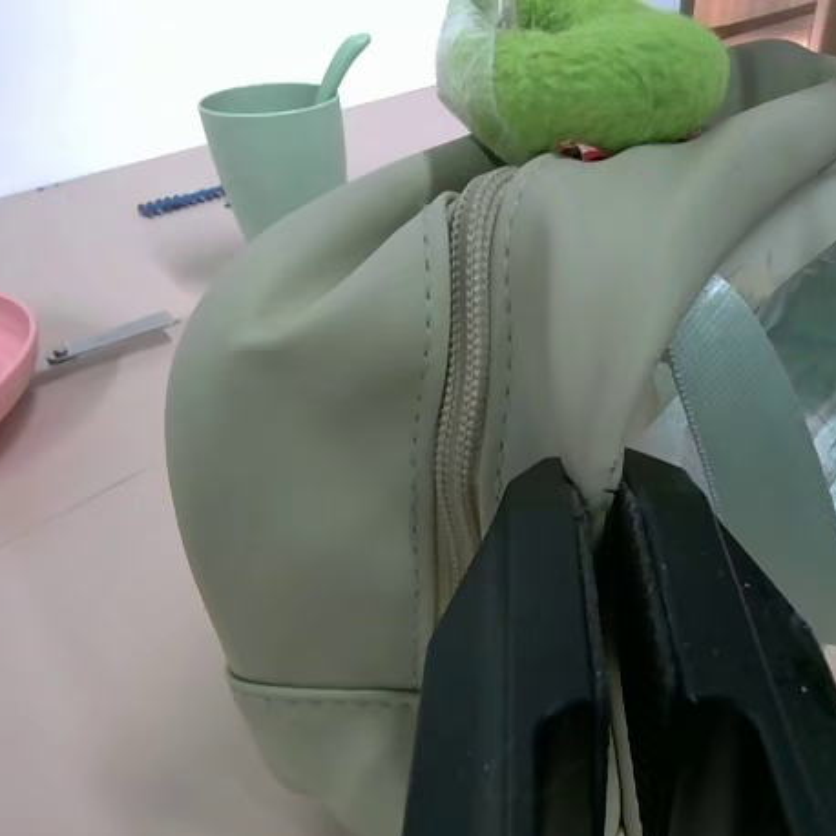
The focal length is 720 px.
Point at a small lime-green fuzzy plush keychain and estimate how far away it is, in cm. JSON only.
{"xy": [612, 77], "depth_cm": 11.9}
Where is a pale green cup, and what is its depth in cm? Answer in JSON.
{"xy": [276, 141], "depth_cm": 35.6}
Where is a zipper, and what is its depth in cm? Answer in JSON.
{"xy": [475, 209], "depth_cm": 10.8}
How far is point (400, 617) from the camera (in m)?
0.12
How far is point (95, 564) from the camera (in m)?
0.26
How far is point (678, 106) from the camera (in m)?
0.12
